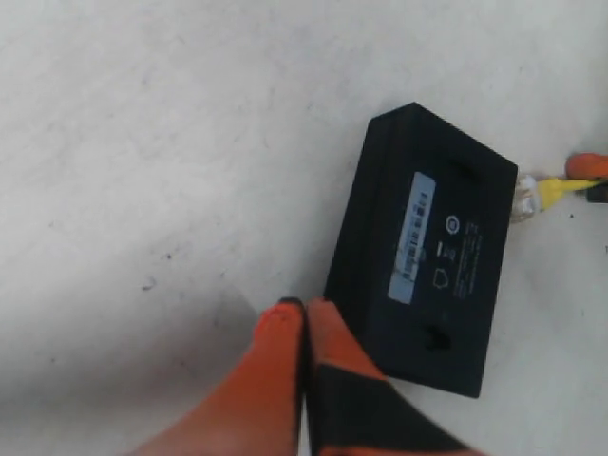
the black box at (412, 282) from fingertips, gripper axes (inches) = 1 to the right, 0 up and 1 forward
